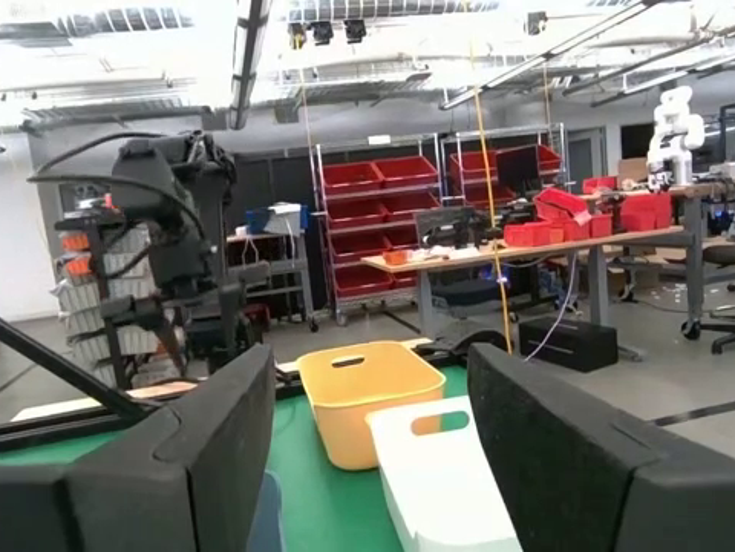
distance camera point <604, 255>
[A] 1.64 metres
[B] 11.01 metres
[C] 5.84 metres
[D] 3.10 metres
D
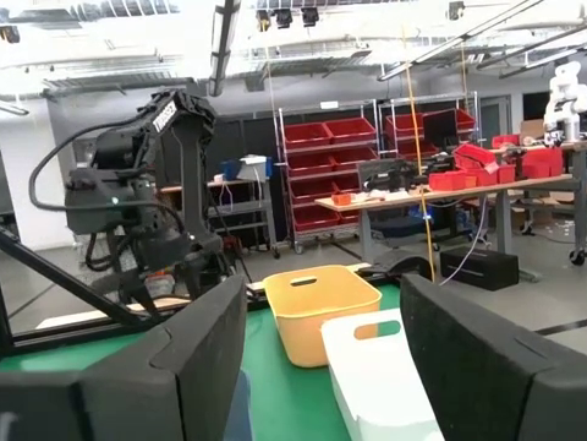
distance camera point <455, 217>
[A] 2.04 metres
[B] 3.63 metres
B
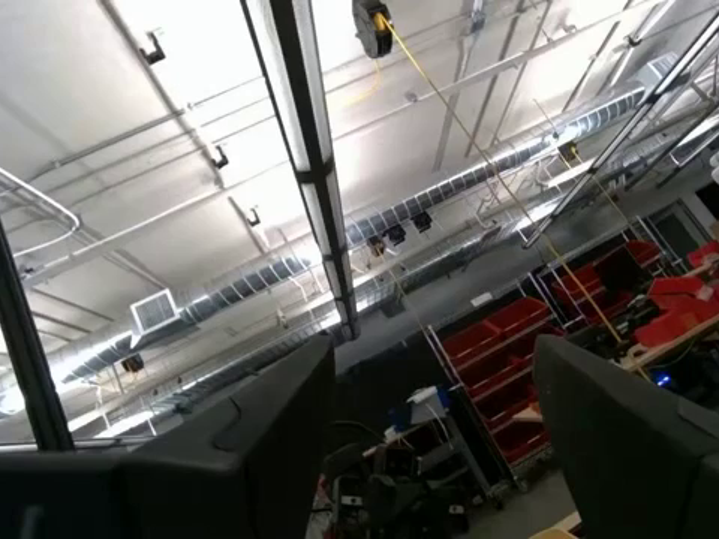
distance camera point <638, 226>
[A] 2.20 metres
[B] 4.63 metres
B
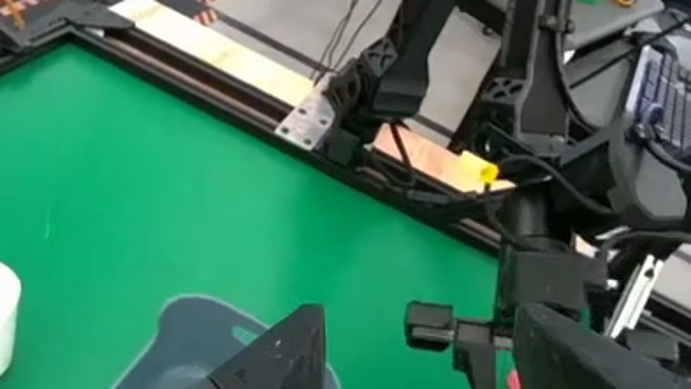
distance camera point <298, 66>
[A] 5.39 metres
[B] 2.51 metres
B
